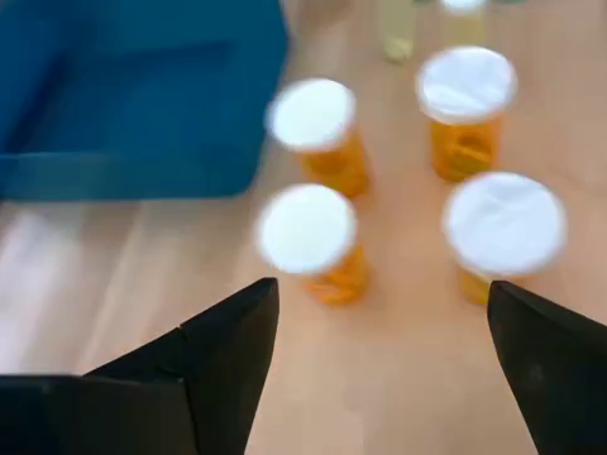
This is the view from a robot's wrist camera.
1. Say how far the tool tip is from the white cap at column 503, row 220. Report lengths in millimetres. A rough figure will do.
Distance from the claw tips to the white cap at column 503, row 220 is estimated at 80 millimeters.
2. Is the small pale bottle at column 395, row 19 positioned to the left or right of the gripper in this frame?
The small pale bottle at column 395, row 19 lies to the gripper's right.
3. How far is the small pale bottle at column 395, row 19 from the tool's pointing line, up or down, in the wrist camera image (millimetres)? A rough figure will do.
Aligning the fingers with the small pale bottle at column 395, row 19, as seen in the wrist camera, takes a vertical move of 104 millimeters up.
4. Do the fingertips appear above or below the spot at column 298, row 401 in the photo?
The fingertips appear above the spot at column 298, row 401 in the photo.
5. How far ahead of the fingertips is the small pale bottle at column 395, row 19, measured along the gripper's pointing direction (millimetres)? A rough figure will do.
The remaining forward travel before the fingers are even with the small pale bottle at column 395, row 19 is 272 millimeters.
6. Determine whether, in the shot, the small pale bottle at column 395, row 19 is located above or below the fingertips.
In the shot, the small pale bottle at column 395, row 19 is above the fingertips.
